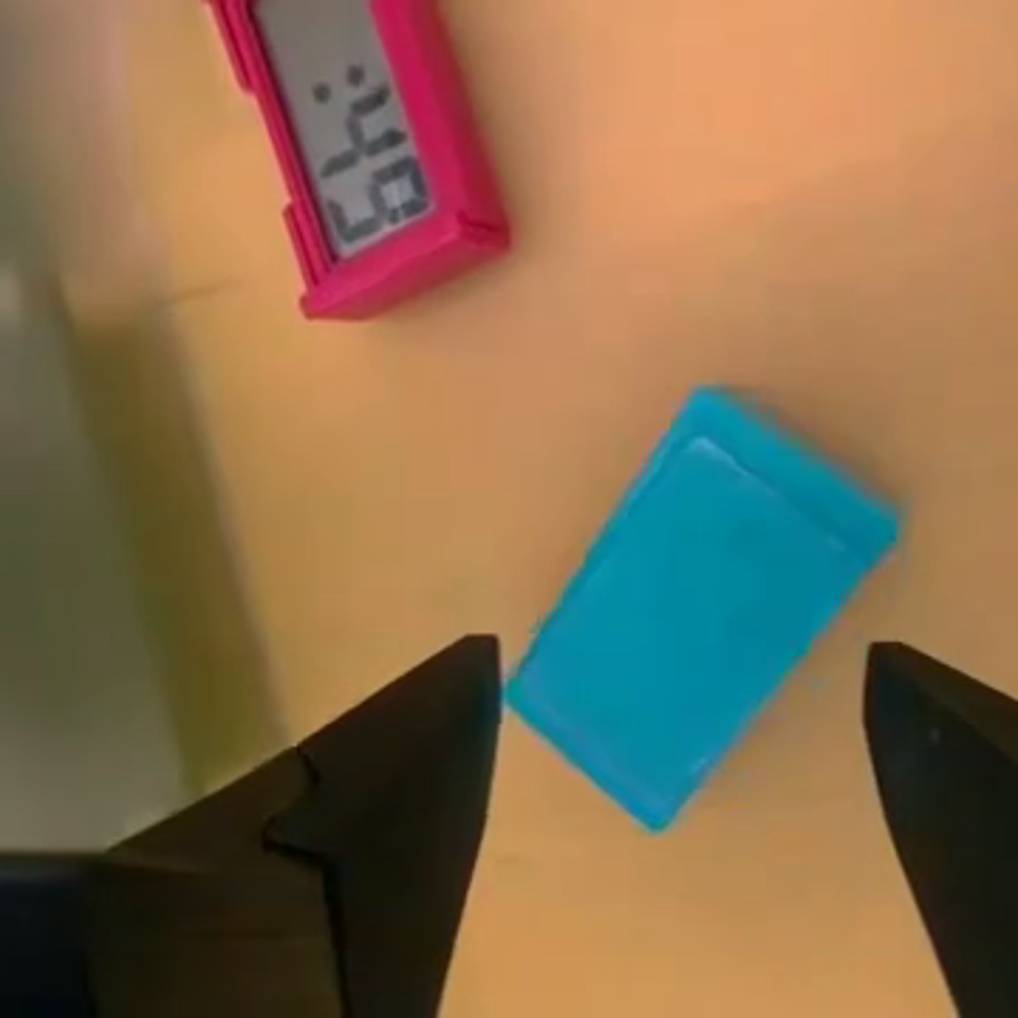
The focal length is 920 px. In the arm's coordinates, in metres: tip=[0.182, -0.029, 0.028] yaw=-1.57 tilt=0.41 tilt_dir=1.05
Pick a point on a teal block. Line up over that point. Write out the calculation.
Teal block: at (702, 612)
Where the gripper would land: (726, 625)
Gap right in the image ~ -0.003 m
Gap up in the image ~ 0.002 m
Image right, in the arm's axes = (cos(yaw), sin(yaw)) = (cos(-1.57), sin(-1.57)) = (0.001, -1.000)
Image up, in the arm's axes = (-sin(yaw), cos(yaw)) = (1.000, 0.001)
Move = gap right * image right + gap up * image up = -0.003 * (0.001, -1.000) + 0.002 * (1.000, 0.001) = (0.002, 0.003) m
Target = tip + move = (0.182, -0.029) + (0.002, 0.003) = (0.184, -0.026) m
Distance to move = sqrt(0.002**2 + 0.003**2) = 0.004 m
Already lined up (within 0.02 m)? 0.004 < 0.02, so yes
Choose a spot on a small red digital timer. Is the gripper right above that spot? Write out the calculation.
Small red digital timer: at (360, 142)
Where the gripper would land: (726, 625)
Gap right in the image ~ -0.063 m
Gap up in the image ~ 0.074 m
Image right, in the arm's axes = (cos(yaw), sin(yaw)) = (cos(-1.57), sin(-1.57)) = (0.001, -1.000)
Image up, in the arm's axes = (-sin(yaw), cos(yaw)) = (1.000, 0.001)
Move = gap right * image right + gap up * image up = -0.063 * (0.001, -1.000) + 0.074 * (1.000, 0.001) = (0.074, 0.063) m
Target = tip + move = (0.182, -0.029) + (0.074, 0.063) = (0.256, 0.034) m
Distance to move = sqrt(0.074**2 + 0.063**2) = 0.097 m
Lined up (within 0.02 m)? 0.097 >= 0.02, so no
